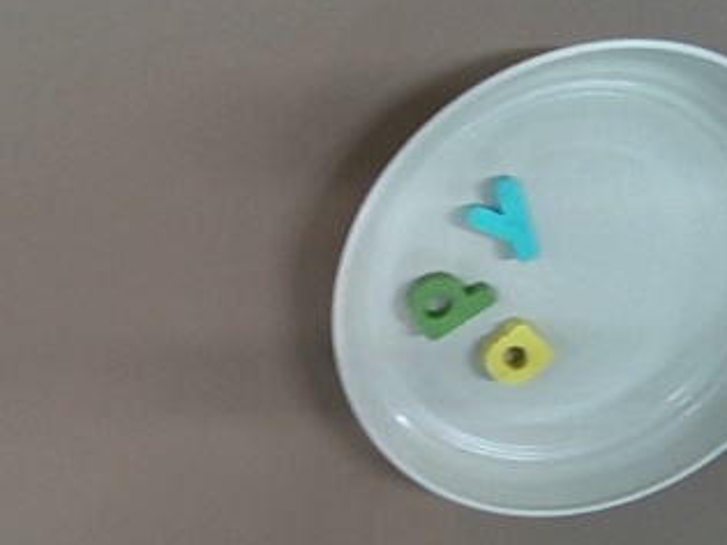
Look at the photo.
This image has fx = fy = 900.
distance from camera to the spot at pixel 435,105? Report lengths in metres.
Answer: 0.358
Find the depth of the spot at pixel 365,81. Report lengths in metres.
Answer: 0.350
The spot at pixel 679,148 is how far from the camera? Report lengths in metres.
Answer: 0.374
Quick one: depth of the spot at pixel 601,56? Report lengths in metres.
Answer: 0.342
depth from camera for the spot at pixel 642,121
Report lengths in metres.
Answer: 0.367
